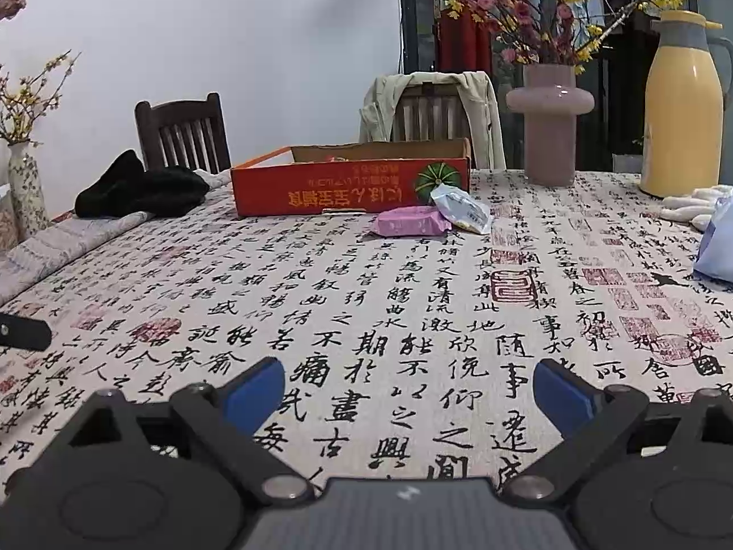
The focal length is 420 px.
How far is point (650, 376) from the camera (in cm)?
20.9
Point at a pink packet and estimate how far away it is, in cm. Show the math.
Position in the image: (412, 222)
Edge pixels: (373, 222), (448, 221)
Apparent span = √((448 - 373)² + (222 - 221)²) = 75 px
Actual span ≈ 7.9 cm
Distance = focal length · actual span / apparent span = 420 · 7.9 / 75 = 44.2 cm
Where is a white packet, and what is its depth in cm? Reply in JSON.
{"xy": [463, 210], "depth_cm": 45.2}
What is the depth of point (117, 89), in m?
0.847
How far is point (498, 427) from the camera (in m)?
0.189
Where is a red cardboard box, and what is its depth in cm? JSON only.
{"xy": [347, 193], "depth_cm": 52.7}
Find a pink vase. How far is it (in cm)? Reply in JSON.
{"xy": [551, 122], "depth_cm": 61.8}
